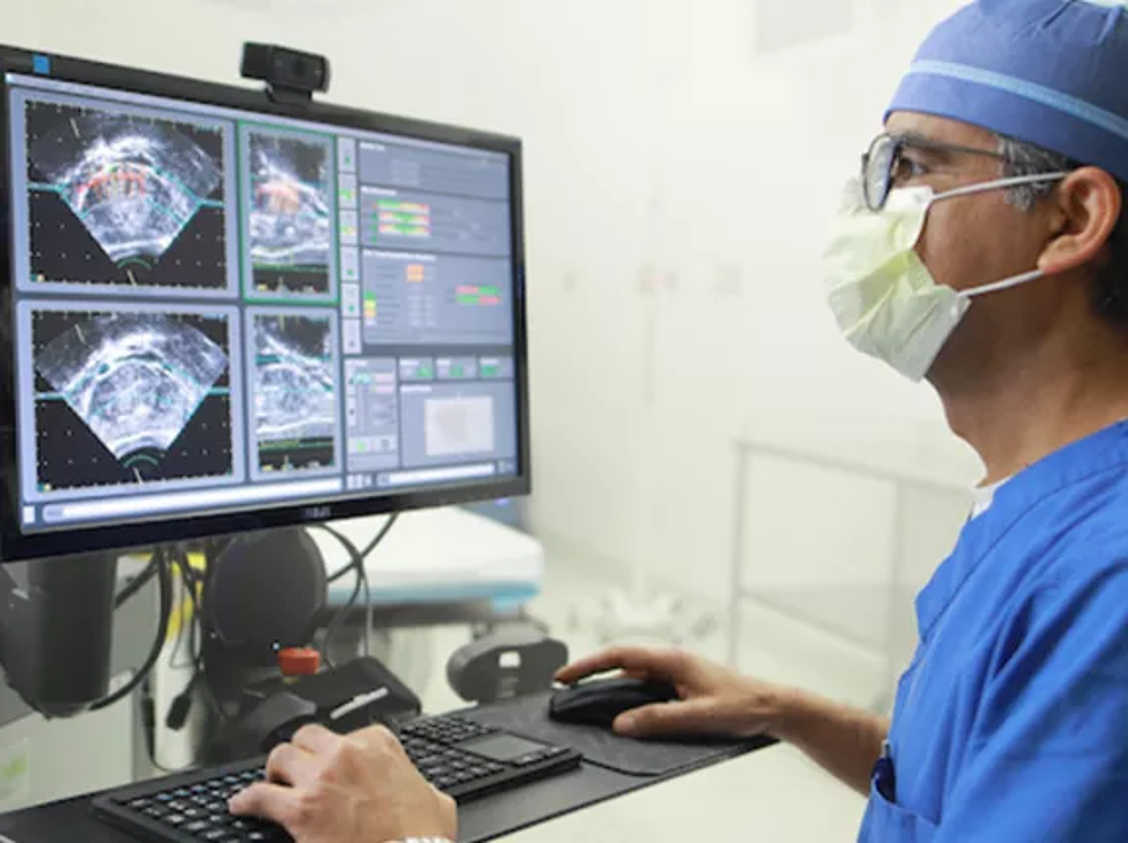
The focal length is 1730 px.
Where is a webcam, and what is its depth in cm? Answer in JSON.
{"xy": [287, 71], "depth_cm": 139.6}
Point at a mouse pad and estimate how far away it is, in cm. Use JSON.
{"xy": [605, 740], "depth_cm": 139.1}
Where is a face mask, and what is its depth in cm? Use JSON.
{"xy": [899, 277], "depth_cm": 131.4}
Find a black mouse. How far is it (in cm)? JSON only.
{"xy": [607, 700], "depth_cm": 143.1}
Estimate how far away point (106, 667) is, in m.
1.461
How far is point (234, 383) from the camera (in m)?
1.371
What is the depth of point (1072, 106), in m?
1.236
